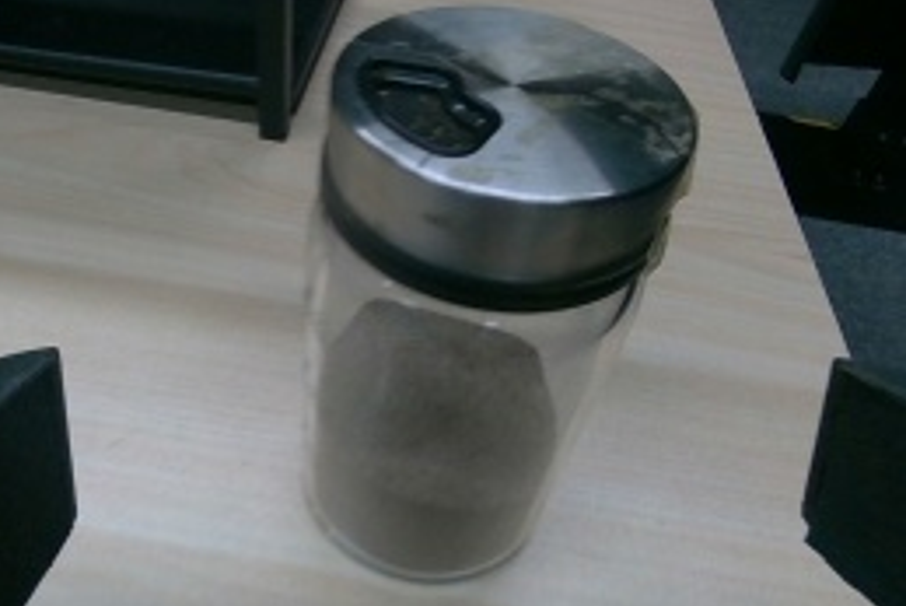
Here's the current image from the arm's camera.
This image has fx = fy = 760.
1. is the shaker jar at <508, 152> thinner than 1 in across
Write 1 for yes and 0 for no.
0
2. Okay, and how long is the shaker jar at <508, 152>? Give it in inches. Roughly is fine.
about 6 in
